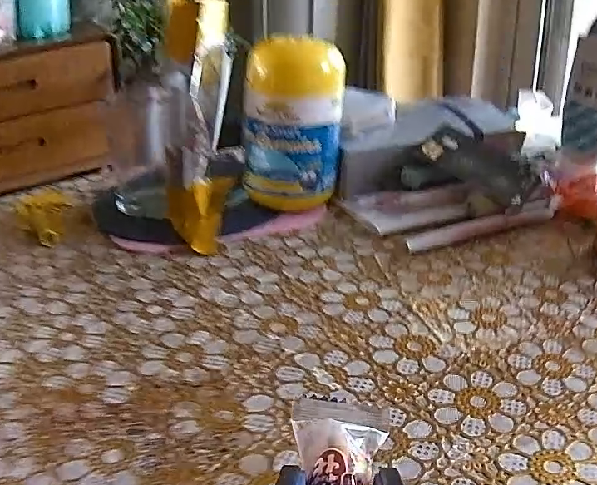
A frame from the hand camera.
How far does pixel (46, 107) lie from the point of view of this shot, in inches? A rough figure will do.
That's 51 in.

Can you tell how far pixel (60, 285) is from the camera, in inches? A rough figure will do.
Around 13 in.

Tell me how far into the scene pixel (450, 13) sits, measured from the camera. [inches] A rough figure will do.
Depth: 54 in.

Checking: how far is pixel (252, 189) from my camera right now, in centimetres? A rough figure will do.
Roughly 39 cm from the viewpoint.

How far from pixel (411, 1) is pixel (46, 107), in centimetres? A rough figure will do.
Somewhere around 85 cm.

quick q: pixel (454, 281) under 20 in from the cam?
Yes.

